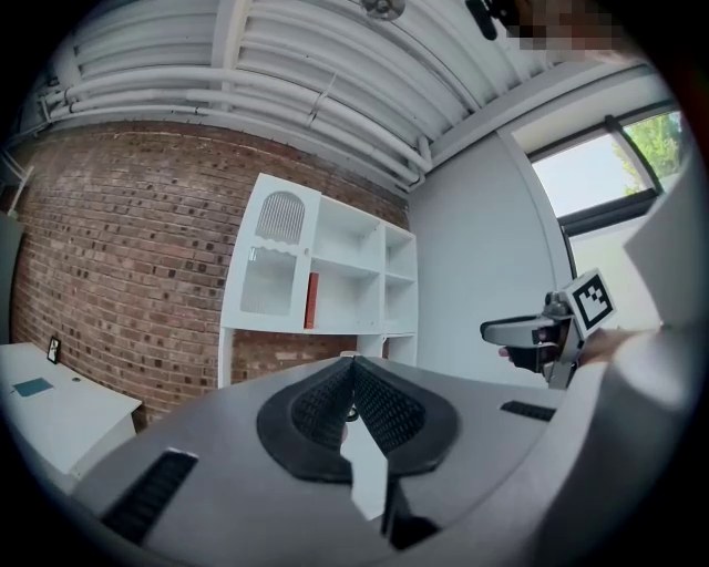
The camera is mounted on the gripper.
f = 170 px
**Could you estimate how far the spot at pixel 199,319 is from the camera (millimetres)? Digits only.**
663

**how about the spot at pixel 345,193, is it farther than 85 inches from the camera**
no

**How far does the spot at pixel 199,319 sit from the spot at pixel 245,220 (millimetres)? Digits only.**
571

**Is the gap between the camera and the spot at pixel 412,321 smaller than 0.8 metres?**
no

